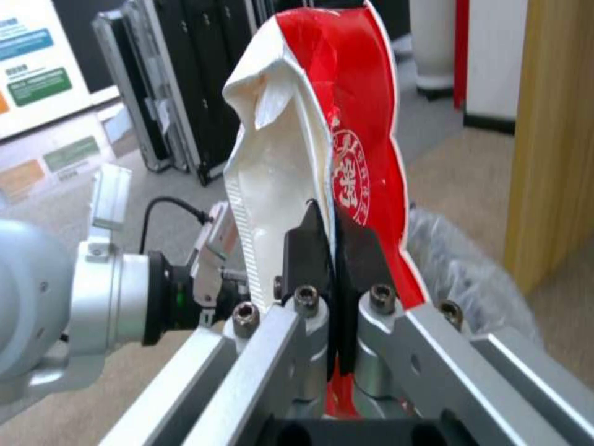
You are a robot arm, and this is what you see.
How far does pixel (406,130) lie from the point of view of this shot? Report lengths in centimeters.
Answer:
148.0 centimeters
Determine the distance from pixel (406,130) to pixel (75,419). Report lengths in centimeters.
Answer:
149.1 centimeters
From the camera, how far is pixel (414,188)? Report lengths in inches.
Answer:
42.9 inches
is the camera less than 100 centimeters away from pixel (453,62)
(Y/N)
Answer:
N
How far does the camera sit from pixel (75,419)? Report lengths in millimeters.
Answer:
735 millimeters
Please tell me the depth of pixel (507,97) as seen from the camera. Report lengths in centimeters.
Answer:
112.4 centimeters
